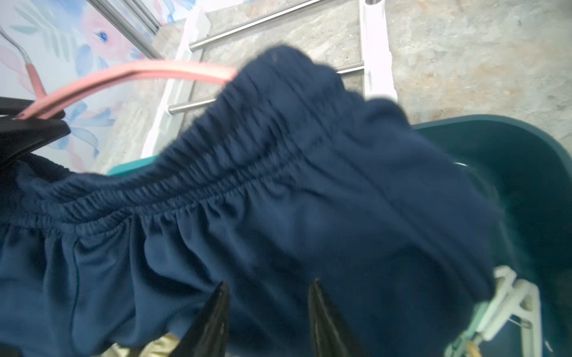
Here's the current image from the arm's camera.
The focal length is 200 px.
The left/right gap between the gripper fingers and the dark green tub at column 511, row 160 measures 22 cm right.
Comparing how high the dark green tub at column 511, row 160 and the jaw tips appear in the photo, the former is higher.
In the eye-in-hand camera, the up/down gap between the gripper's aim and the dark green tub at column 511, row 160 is 2 cm up.
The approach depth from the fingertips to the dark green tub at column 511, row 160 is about 11 cm.
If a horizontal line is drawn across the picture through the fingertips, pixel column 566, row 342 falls below it.
